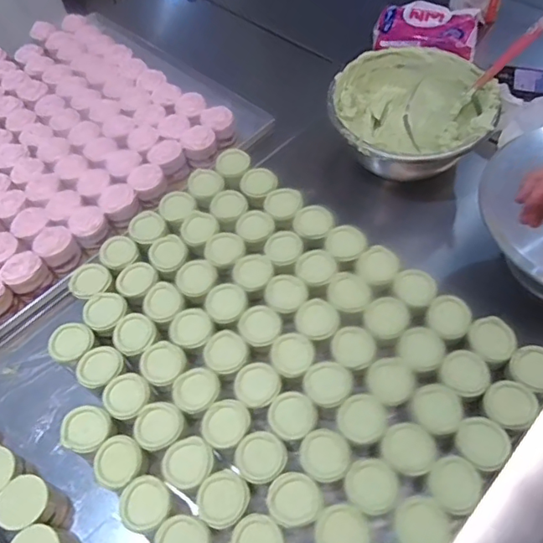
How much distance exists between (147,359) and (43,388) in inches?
6.76

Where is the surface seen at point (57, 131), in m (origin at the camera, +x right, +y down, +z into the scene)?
(-0.382, -0.249, 0.901)

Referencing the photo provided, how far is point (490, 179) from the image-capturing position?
681mm

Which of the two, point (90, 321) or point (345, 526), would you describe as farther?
point (90, 321)

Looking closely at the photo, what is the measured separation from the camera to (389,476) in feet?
1.80

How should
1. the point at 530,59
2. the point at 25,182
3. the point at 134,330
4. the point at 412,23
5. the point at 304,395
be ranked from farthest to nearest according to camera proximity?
the point at 530,59, the point at 412,23, the point at 25,182, the point at 134,330, the point at 304,395

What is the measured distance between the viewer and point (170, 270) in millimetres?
726

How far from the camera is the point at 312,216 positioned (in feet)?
2.41

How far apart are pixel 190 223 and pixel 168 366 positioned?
22.4 cm

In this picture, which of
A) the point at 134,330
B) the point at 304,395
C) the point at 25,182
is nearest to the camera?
the point at 304,395

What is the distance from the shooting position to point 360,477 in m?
0.55

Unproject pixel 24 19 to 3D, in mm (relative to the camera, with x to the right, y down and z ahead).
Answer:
(-987, -1007, 2019)

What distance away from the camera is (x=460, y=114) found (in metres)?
0.84

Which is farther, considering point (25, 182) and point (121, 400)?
point (25, 182)

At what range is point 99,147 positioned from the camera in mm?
870

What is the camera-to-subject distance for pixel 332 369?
2.018 ft

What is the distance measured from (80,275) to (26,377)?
161 mm

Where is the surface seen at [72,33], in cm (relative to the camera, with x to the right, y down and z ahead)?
(-42.1, -50.4, 106.7)

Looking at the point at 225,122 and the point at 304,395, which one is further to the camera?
the point at 225,122

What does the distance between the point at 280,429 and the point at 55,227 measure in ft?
1.54

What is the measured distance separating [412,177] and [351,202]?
10.8cm

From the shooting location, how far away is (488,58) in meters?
1.16

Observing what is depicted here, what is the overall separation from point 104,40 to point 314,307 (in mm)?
754
